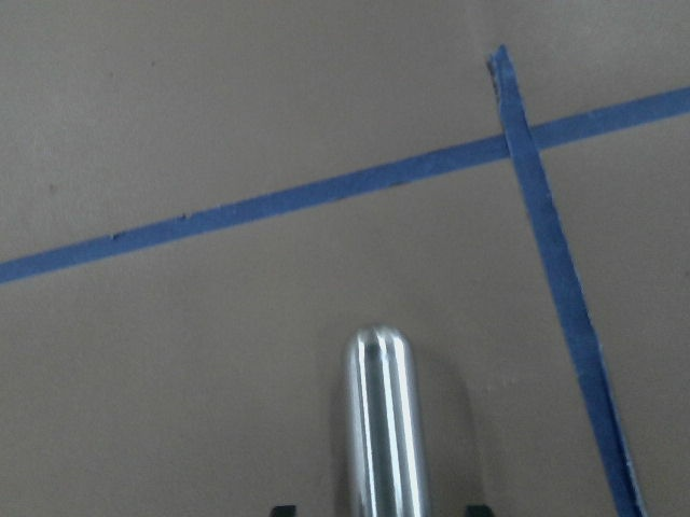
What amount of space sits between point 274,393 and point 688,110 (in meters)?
0.18

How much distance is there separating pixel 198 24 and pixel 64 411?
0.18m

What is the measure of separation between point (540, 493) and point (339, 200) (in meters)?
0.12

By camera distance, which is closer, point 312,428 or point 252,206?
point 312,428

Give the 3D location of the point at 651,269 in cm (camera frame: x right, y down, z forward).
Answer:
(10.0, 0.3, 16.4)

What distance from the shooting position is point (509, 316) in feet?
0.56

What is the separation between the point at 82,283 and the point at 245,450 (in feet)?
0.32

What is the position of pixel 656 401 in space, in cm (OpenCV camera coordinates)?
(9.6, 4.3, 15.4)

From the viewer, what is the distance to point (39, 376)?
201 mm

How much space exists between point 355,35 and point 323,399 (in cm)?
14.9

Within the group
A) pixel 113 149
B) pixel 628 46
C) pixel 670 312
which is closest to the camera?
pixel 670 312

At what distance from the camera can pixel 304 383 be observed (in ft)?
0.58

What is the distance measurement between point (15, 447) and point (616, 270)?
0.23m

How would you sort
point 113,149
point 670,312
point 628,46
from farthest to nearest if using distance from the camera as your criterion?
point 113,149 → point 628,46 → point 670,312

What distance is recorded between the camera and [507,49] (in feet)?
0.64

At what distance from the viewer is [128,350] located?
196 millimetres

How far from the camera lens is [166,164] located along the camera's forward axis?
21.5 cm

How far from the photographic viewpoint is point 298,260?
0.19 meters

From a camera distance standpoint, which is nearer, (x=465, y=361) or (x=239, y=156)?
(x=465, y=361)

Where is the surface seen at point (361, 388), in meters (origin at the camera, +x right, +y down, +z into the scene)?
(0.005, 0.041, 0.162)

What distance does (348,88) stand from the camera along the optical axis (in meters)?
0.21

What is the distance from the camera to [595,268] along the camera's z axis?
0.17 m
